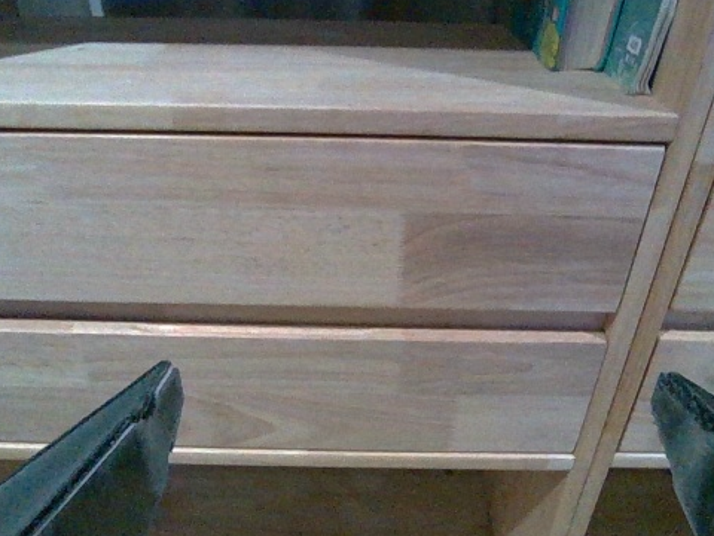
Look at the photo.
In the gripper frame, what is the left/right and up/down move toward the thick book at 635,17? right 179mm, up 14mm
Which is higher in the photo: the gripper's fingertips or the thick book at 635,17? the thick book at 635,17
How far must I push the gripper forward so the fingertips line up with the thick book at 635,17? 356mm
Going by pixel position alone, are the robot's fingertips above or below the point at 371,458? above
